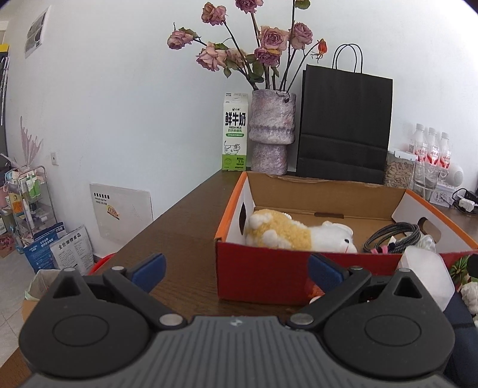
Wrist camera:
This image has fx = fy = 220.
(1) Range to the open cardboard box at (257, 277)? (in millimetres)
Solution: 188
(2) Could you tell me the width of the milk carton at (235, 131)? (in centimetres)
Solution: 7.0
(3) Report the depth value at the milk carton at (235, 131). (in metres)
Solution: 0.630
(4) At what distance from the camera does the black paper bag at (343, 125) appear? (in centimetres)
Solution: 53.2
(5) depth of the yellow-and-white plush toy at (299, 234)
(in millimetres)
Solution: 223
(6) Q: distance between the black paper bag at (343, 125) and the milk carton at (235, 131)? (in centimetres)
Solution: 30.9
